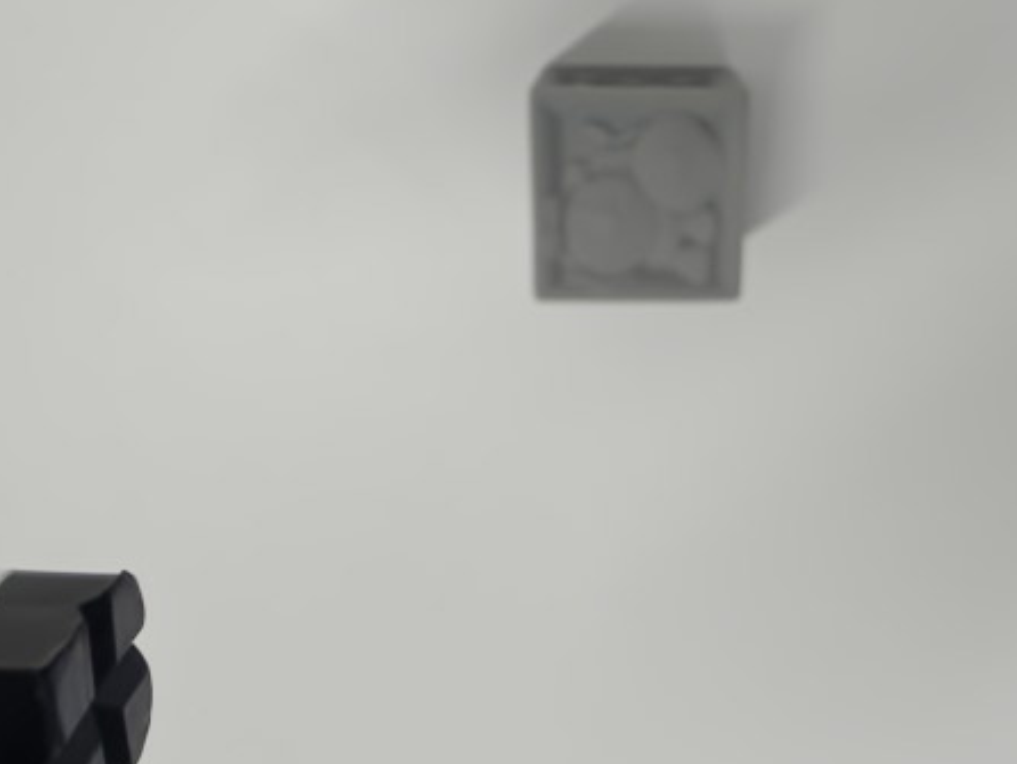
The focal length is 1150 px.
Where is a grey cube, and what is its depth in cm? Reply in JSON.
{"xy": [637, 142], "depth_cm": 28.5}
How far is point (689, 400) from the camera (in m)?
0.361
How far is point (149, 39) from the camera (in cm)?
32.8
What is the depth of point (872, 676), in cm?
39.1
